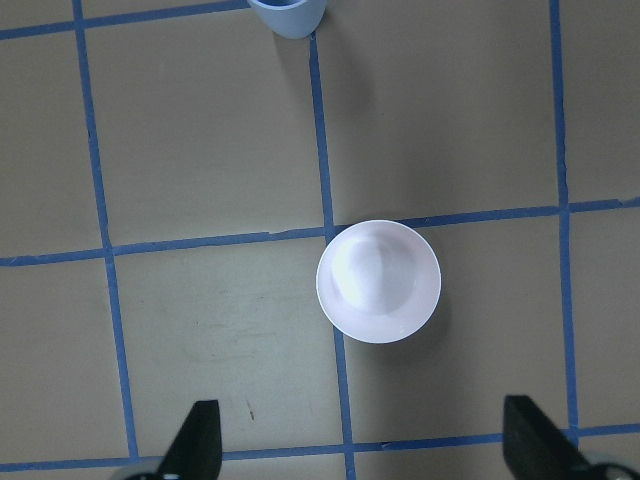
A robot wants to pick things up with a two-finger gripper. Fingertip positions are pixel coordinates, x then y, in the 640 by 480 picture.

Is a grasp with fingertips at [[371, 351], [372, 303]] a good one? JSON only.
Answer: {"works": true}

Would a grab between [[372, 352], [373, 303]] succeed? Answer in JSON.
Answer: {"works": true}

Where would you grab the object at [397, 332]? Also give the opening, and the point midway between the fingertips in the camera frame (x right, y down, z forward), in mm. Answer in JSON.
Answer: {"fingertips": [[387, 346], [391, 303]], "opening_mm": 45, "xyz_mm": [66, 88, 471]}

